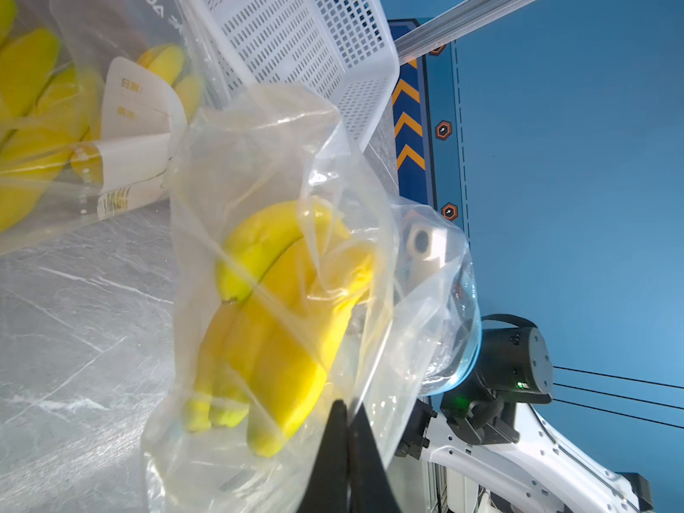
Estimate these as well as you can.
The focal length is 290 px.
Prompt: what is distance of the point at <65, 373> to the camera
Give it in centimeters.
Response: Around 26.3 centimeters.

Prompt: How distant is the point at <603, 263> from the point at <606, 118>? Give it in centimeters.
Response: Around 26.5 centimeters.

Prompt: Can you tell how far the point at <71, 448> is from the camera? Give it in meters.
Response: Its depth is about 0.266 meters.

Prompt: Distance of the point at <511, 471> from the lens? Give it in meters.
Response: Maybe 0.407 meters.

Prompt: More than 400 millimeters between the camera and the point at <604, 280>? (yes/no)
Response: Yes.

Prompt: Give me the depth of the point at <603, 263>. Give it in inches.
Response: Somewhere near 22.3 inches.

